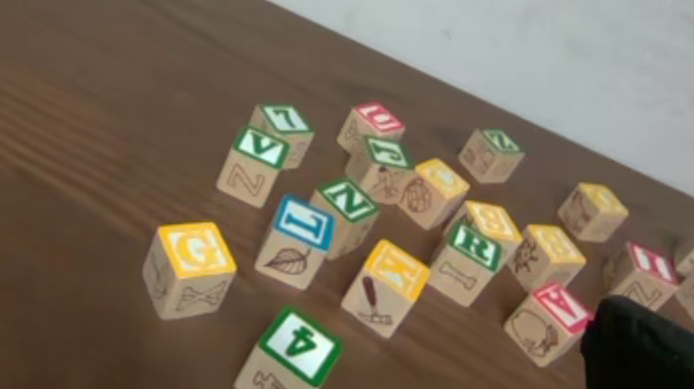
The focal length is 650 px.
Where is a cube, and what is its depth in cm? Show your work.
Location: (293, 355)
Edge pixels: (259, 343), (320, 388)
Size in pixels = √((320 - 259)² + (388 - 343)²) = 76 px
True size ≈ 3.0 cm
Depth = focal length × true size / size in pixels = 650 × 3.0 / 76 = 25.7 cm
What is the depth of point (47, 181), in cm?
33.7
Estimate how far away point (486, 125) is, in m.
0.577
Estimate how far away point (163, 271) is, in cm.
28.8
